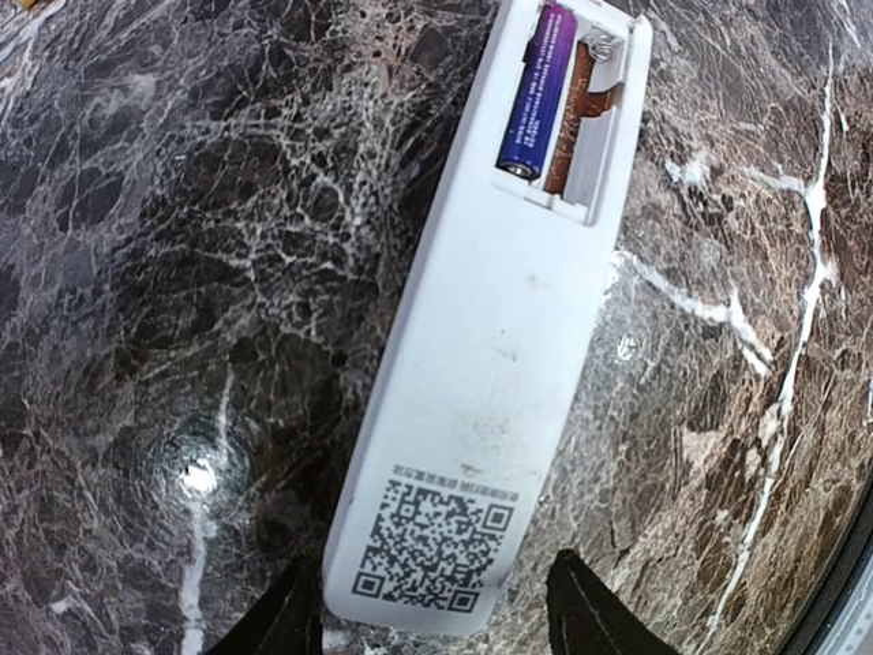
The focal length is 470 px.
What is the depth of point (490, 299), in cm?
8.2
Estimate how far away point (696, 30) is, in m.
0.115
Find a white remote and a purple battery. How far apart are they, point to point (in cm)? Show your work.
White remote: at (483, 358), depth ≈ 8.2 cm
Purple battery: at (550, 51), depth ≈ 8.4 cm
Difference in the image plane ≈ 6.6 cm
Depth difference = 8.4 - 8.2 = 0.2 cm
Straight-line distance = sqrt(difference in the image plane^2 + depth difference^2) = sqrt(6.6^2 + 0.2^2) = 6.6 cm
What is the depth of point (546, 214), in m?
0.083
